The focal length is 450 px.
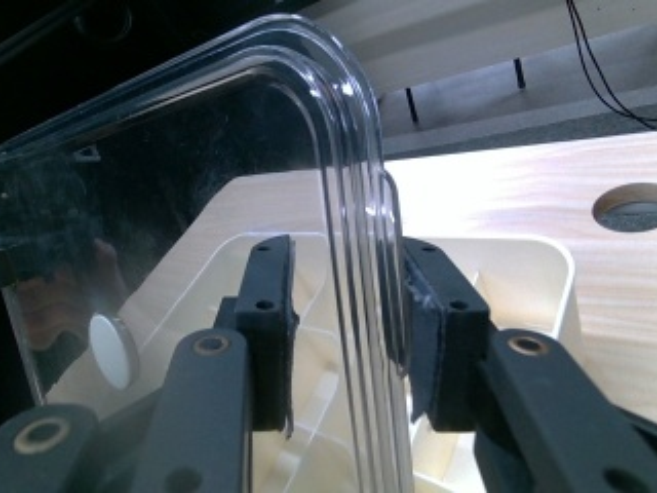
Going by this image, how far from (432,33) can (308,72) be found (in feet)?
4.890

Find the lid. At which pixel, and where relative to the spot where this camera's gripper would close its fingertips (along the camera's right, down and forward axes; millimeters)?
(177,224), offset (-69, -16, 79)

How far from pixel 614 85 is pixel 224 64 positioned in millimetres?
1629

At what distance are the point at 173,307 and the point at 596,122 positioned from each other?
4.788 feet

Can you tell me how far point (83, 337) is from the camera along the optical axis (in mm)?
257

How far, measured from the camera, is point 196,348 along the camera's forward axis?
0.067 meters

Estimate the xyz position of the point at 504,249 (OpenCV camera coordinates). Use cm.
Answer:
(9.8, 0.2, 25.5)

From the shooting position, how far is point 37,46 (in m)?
1.152

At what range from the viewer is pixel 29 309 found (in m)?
0.277

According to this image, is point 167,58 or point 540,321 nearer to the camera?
point 540,321

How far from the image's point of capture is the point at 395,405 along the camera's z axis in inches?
3.70

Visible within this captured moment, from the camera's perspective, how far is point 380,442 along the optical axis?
0.094m

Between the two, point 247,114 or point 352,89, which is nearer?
point 352,89

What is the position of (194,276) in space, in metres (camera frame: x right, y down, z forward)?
(-0.060, 0.013, 0.195)

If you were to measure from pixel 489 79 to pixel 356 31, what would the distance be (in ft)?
2.077

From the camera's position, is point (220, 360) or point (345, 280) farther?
point (345, 280)

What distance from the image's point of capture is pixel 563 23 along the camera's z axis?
126.2 centimetres

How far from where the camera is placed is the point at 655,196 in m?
0.326
